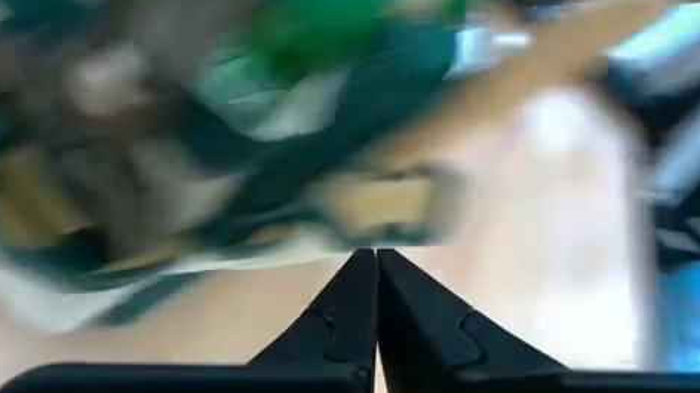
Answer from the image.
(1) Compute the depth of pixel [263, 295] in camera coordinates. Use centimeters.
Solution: 22.1 cm.
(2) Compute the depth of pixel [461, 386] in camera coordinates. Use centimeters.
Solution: 5.6 cm.
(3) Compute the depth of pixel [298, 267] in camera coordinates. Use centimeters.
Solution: 23.7 cm.
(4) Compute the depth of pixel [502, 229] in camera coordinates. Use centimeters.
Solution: 33.8 cm.
